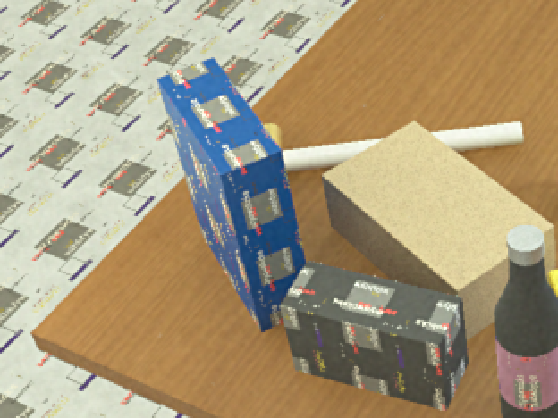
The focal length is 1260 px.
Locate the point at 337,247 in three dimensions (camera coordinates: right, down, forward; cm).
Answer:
(6.2, 4.1, 136.1)

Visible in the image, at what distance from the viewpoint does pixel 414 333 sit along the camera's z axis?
1.133 m

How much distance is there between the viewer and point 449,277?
1.197 meters

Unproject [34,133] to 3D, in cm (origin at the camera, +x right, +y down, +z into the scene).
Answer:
(-48.7, -15.4, 262.4)

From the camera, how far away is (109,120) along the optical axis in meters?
2.616

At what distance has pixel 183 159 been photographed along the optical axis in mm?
1314

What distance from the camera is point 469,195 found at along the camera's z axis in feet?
4.174

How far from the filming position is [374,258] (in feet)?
4.336

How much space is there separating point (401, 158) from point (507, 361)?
313 mm

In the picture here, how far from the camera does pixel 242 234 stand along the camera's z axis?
1199 millimetres

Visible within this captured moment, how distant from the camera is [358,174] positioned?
4.338 ft

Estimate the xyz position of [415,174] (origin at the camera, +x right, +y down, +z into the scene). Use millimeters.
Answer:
(141, -36, 1308)

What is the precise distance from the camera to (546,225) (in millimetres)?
1224
